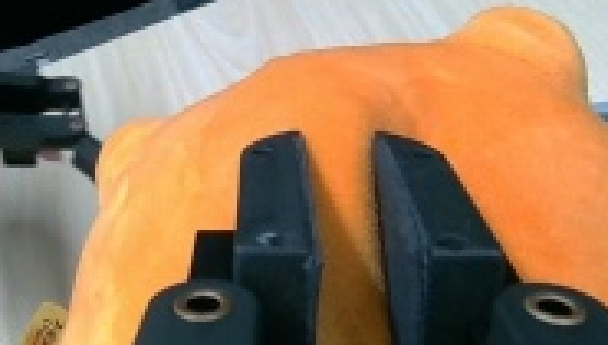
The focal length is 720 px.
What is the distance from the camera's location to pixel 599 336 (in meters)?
0.064

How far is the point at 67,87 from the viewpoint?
355 millimetres

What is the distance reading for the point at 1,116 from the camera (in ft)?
1.106

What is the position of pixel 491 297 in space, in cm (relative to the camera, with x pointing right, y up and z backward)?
(1.9, -1.3, -7.4)

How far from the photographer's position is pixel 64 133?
34.4cm

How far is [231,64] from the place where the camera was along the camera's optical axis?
19.66 inches

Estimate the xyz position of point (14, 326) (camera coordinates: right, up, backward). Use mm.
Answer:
(-165, -88, -403)

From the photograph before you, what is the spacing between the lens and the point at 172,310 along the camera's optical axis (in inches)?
2.63

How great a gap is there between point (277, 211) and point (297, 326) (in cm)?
1.3

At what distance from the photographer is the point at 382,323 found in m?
0.088

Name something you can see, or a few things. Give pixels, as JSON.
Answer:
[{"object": "orange plush", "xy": [488, 123]}]

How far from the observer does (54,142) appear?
34.4 centimetres
